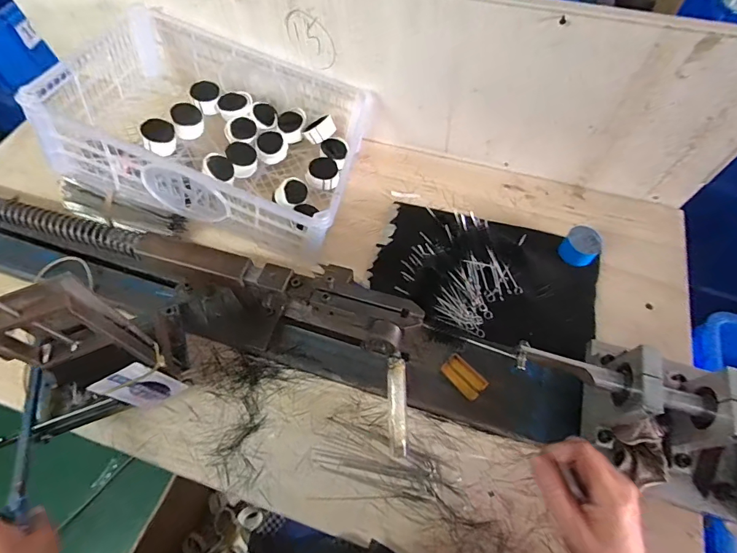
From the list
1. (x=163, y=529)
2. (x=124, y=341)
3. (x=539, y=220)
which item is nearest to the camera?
(x=124, y=341)

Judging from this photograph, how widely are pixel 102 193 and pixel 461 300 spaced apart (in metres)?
0.531

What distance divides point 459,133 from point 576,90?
0.179 metres

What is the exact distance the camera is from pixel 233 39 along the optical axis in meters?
0.642

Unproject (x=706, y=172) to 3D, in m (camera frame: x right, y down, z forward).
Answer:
(0.494, -0.152, 0.591)

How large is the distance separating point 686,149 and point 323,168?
53.3 centimetres

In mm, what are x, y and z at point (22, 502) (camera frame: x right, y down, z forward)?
(-336, 219, 392)

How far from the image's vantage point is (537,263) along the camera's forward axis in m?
0.593

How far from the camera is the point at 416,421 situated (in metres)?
0.507

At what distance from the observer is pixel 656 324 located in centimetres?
55.1

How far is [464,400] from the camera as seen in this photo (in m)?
0.483

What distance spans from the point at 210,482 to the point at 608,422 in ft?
1.438

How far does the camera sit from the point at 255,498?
469 millimetres

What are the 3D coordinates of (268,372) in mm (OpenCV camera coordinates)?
(-133, 128, 540)

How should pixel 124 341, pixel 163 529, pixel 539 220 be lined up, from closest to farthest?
pixel 124 341
pixel 539 220
pixel 163 529

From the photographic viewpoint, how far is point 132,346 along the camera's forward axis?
0.375 m

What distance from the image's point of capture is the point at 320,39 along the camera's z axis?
601 millimetres

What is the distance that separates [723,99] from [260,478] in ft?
2.399

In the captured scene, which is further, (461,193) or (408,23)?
(461,193)

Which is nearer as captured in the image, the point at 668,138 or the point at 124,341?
the point at 124,341

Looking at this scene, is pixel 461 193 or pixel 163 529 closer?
pixel 461 193

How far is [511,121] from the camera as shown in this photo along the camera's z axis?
0.618 m

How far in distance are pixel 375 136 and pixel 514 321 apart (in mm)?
410
